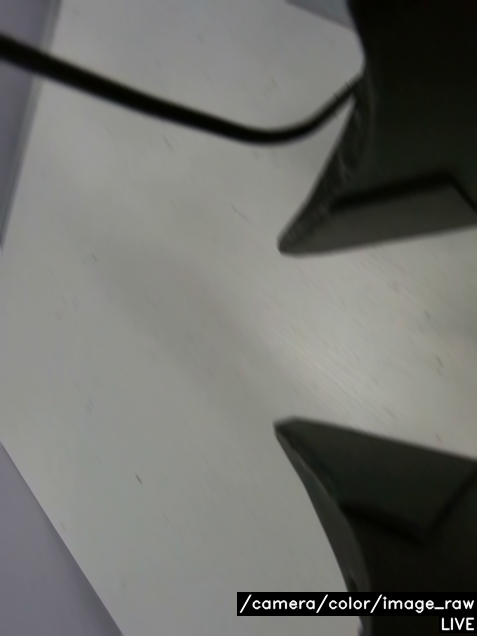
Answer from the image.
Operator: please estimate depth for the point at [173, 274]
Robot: 0.395 m
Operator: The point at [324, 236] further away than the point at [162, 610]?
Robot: Nope
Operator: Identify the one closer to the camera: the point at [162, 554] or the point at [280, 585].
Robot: The point at [280, 585]
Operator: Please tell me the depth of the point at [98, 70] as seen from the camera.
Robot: 0.419 m
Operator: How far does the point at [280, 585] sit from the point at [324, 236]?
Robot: 0.374 m
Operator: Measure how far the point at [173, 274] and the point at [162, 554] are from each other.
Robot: 0.326 m
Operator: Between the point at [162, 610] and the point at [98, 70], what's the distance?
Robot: 0.626 m
